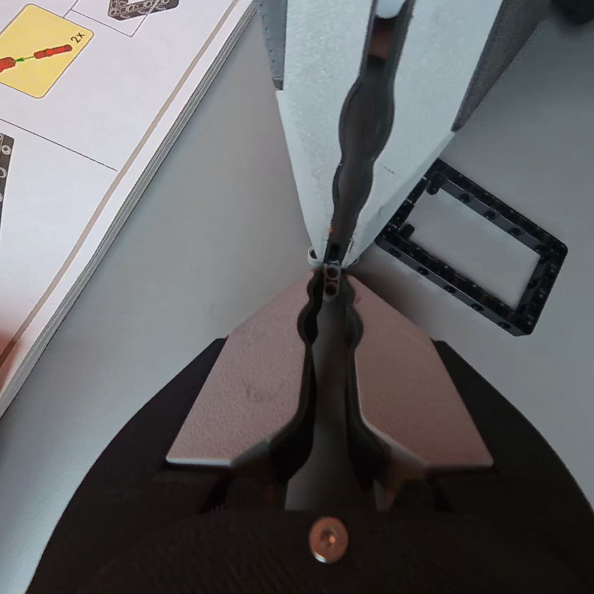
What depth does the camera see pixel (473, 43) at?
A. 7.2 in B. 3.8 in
B

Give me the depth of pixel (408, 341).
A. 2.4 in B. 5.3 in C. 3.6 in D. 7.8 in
C

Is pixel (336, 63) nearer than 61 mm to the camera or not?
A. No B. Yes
A

